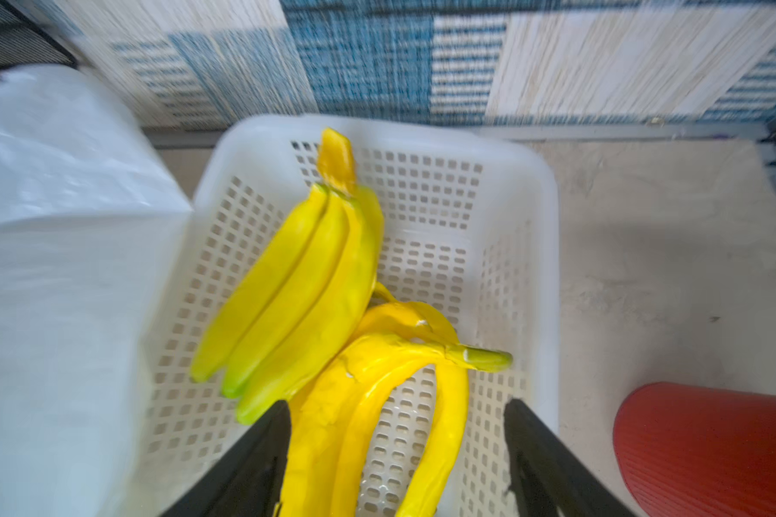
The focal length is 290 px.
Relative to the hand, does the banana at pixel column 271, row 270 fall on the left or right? I'm going with left.
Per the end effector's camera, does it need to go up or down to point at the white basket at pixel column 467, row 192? That's a move up.
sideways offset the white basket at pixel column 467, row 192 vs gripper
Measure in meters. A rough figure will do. 0.06 m right, roughly.
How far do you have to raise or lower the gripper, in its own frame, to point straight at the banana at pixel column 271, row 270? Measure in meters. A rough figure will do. Shift 0.03 m down.
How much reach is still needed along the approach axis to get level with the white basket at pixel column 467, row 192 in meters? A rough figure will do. I'd say 0.20 m.
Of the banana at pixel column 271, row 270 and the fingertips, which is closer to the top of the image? The banana at pixel column 271, row 270 is closer to the top edge than the fingertips.
